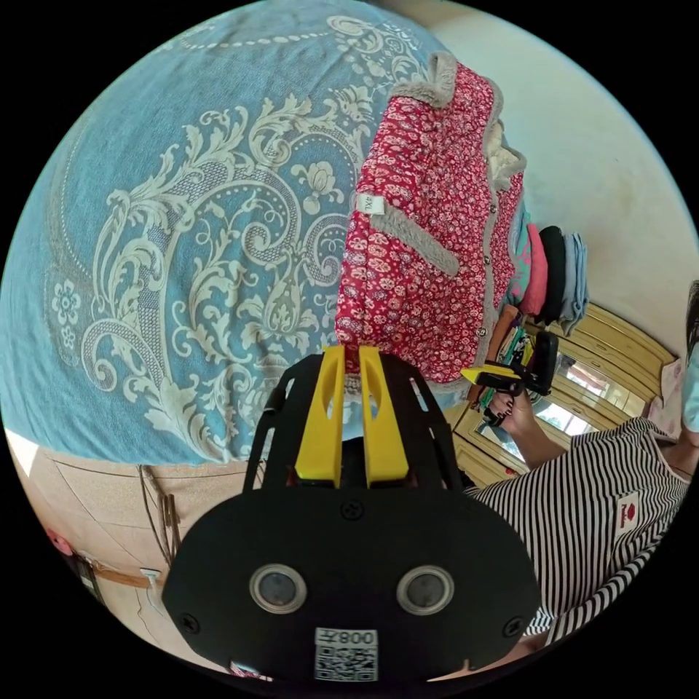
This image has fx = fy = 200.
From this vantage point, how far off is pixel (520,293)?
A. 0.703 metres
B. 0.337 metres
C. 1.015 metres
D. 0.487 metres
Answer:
A. 0.703 metres
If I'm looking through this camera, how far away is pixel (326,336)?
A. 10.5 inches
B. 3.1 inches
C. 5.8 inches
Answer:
A. 10.5 inches
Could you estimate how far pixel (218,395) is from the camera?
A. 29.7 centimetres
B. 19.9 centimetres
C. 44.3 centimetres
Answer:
B. 19.9 centimetres
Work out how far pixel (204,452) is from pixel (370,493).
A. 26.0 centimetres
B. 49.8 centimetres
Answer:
A. 26.0 centimetres
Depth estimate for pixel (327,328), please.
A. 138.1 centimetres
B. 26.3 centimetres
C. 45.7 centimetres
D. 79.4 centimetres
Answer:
B. 26.3 centimetres
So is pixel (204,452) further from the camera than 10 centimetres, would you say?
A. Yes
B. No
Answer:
A. Yes
